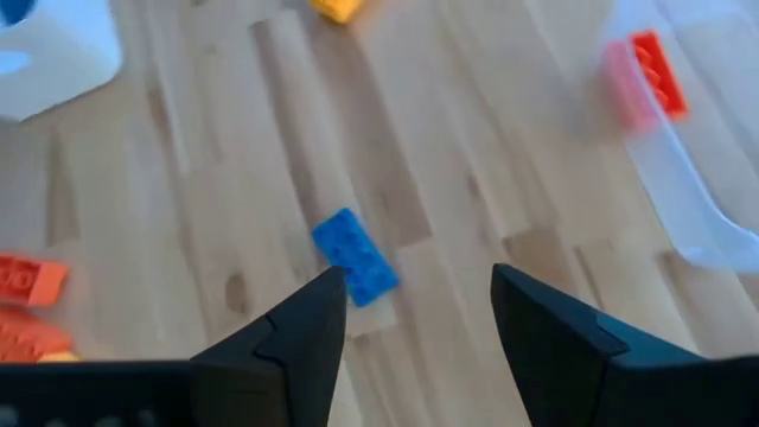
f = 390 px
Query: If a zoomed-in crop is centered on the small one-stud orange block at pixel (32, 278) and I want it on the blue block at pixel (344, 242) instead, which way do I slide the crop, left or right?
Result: right
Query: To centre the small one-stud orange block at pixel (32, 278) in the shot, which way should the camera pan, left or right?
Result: left
